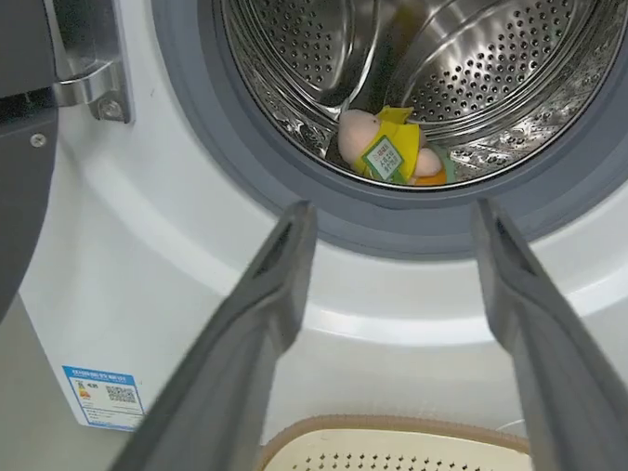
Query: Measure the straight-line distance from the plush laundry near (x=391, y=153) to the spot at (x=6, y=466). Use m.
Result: 0.516
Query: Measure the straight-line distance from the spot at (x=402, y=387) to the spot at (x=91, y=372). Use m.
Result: 0.296
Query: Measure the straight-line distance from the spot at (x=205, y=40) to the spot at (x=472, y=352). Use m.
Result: 0.322
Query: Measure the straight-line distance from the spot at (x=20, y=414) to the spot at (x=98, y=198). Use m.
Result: 0.353
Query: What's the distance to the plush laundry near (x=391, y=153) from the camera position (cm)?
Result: 47.5
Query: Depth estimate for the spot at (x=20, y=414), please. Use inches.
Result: 22.9
